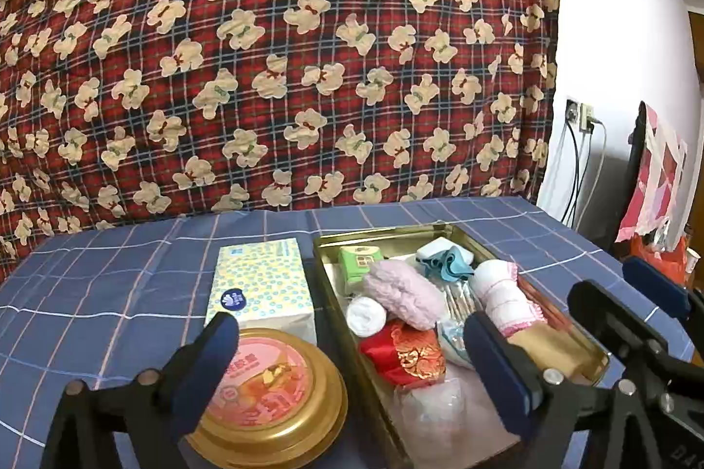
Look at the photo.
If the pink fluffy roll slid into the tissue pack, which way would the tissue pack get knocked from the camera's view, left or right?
left

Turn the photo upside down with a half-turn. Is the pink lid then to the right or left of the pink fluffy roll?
right

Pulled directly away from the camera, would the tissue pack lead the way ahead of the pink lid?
yes

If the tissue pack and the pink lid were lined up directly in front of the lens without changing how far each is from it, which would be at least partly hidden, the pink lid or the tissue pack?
the tissue pack

